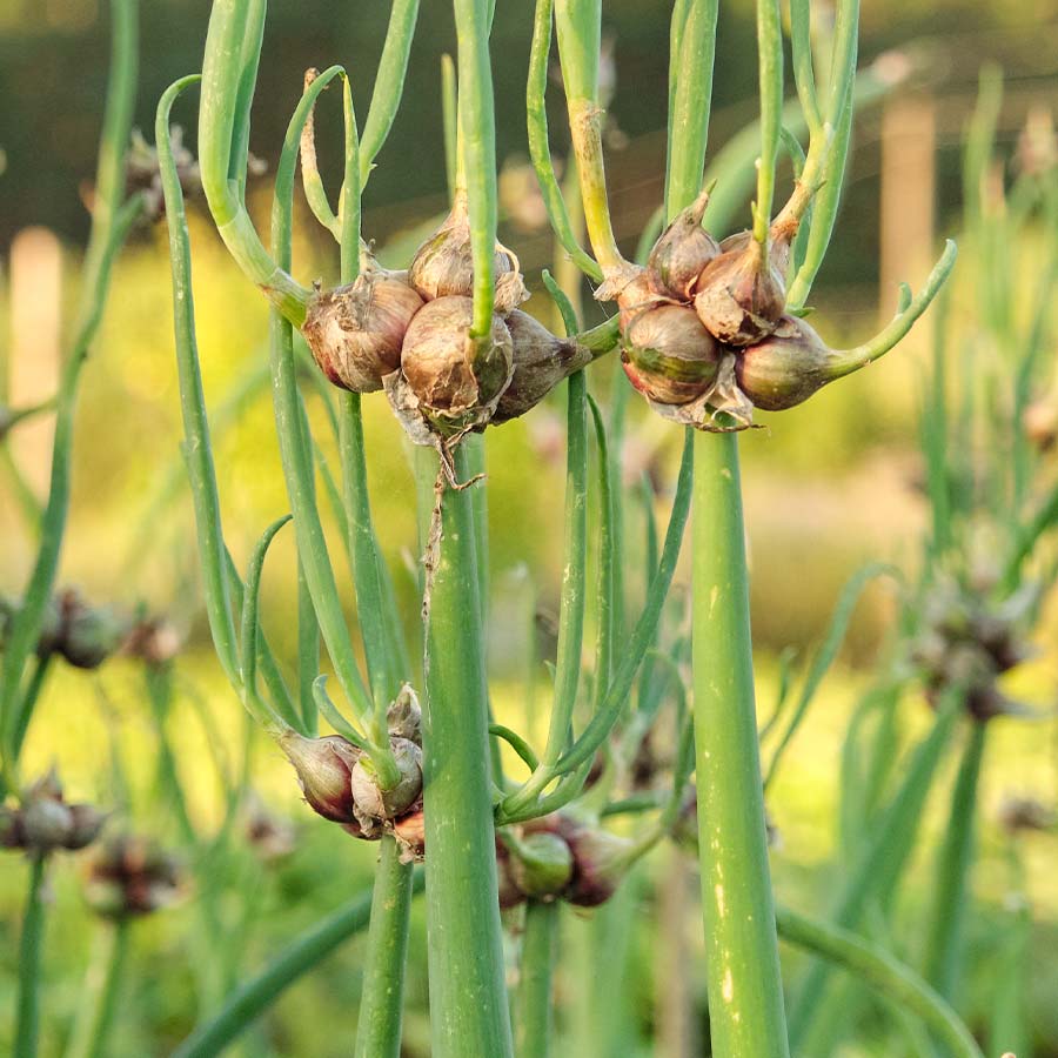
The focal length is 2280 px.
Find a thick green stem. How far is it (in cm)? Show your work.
Position in the image: (955, 874)
Edge pixels: (938, 991), (976, 723)
Span in pixels = √((976 − 938)² + (991 − 723)²) = 271 px
True span ≈ 10.6 cm
Distance from the camera = focal length × true span ÷ span in pixels = 2280 × 10.6 ÷ 271 = 89.2 cm
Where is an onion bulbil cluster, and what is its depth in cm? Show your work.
Position in the image: (439, 339)
Edge pixels: (309, 310), (577, 369)
Span in pixels = √((577 − 309)² + (369 − 310)²) = 274 px
True span ≈ 5.0 cm
Distance from the camera = focal length × true span ÷ span in pixels = 2280 × 5.0 ÷ 274 = 41.6 cm
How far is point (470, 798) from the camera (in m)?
0.417
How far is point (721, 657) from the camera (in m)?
0.417
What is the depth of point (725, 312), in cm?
41.1
